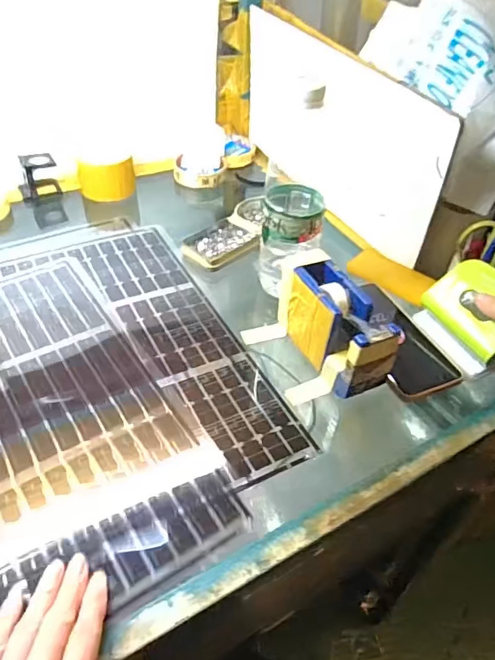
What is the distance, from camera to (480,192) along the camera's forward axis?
0.57 metres

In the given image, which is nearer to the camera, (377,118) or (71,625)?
(71,625)

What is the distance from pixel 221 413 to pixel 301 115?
494mm

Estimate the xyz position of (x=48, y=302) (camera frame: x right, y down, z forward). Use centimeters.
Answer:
(-21.8, -3.0, 54.4)

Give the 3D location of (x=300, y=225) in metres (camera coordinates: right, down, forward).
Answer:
(0.054, -0.107, 0.512)

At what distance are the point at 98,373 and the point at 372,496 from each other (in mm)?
273

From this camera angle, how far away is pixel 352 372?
0.43 m

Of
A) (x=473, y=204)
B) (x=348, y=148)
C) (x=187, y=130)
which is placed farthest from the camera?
(x=187, y=130)

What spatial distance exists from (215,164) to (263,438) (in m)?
0.50

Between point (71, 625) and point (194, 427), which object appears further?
point (194, 427)

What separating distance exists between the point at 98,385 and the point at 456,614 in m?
1.03

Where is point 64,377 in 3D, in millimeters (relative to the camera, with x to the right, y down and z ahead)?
(-174, 45, 468)

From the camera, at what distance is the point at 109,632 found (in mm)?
318

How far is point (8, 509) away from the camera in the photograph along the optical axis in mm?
370

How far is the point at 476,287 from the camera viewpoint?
0.50 m

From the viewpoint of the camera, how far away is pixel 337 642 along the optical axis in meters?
1.02

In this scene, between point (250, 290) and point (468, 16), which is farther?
point (250, 290)

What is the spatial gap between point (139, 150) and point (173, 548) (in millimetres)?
703

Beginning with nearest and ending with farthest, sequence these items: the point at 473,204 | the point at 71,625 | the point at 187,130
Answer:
the point at 71,625 → the point at 473,204 → the point at 187,130

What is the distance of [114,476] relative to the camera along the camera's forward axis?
0.39 m

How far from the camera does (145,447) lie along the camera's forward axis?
1.360 ft

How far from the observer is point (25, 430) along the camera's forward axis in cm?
42.1

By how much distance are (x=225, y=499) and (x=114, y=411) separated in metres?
0.13
